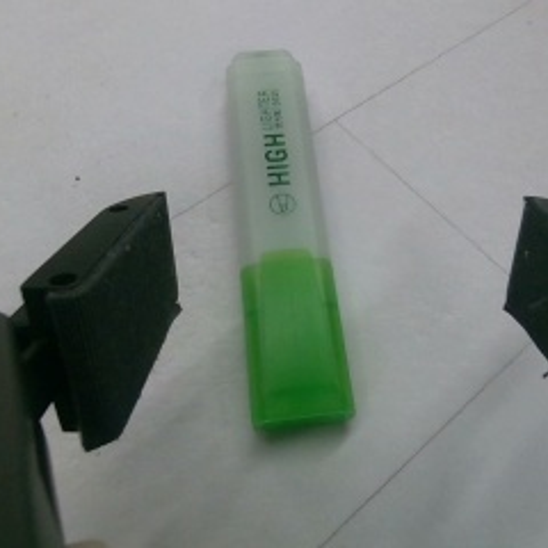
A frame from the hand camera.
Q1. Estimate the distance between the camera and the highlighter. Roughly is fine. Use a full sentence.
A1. In camera coordinates, the highlighter has a depth of 13 cm.

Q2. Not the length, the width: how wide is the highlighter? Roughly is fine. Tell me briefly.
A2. Measured across, the highlighter comes to 2 cm.

